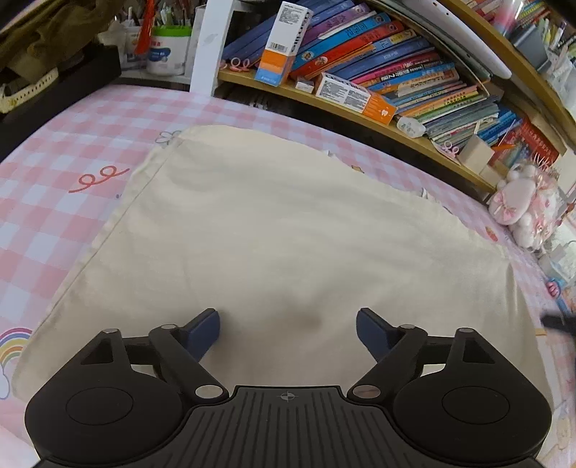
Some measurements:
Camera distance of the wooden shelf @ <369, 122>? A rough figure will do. ~0.41 m
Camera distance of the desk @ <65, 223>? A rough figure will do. ~0.16 m
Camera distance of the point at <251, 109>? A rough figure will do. ~0.38 m
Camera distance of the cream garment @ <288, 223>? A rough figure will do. ~0.24 m
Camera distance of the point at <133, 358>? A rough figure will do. ~0.08 m
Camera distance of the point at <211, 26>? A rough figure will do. ~0.28 m
